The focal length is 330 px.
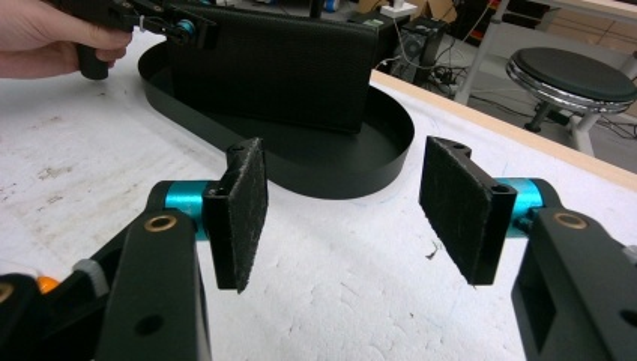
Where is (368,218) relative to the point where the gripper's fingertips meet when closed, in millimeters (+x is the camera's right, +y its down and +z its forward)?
(30, 20, 136)

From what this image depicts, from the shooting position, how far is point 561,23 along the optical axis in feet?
5.161

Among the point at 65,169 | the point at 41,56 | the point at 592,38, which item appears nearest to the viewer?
the point at 65,169

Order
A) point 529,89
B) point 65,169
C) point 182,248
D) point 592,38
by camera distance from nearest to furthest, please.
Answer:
point 182,248 → point 65,169 → point 529,89 → point 592,38

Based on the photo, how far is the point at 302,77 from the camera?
0.983 ft

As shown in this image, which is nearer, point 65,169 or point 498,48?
point 65,169

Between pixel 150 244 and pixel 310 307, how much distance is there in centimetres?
14.4

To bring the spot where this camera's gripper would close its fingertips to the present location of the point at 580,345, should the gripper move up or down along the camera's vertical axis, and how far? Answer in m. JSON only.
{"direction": "down", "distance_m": 0.018}

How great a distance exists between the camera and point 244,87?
12.28 inches

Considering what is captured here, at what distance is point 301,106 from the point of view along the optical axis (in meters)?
0.314

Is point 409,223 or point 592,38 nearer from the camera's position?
point 409,223

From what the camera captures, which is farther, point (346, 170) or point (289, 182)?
point (346, 170)

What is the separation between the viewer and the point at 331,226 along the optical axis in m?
0.238

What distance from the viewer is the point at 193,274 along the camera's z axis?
59 millimetres

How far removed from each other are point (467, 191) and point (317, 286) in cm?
13.8

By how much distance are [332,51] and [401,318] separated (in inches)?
8.57

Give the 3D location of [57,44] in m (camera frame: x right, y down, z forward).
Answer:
(-0.232, -0.122, 0.289)

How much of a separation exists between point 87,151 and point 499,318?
1.077 ft

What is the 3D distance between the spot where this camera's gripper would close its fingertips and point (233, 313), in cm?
11.4

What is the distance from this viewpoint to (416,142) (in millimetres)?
330

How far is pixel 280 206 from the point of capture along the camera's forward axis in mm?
246

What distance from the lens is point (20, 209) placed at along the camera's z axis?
21.8 cm

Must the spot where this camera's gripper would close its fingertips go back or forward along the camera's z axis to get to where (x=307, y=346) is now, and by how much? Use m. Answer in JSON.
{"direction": "forward", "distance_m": 0.064}

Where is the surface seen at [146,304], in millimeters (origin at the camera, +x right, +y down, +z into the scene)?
(-27, 20, 52)

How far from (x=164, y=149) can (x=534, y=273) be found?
0.907 ft

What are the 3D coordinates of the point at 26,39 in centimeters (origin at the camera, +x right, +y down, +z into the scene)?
(-22.7, -11.0, 25.3)

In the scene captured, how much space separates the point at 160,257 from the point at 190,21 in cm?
26.4
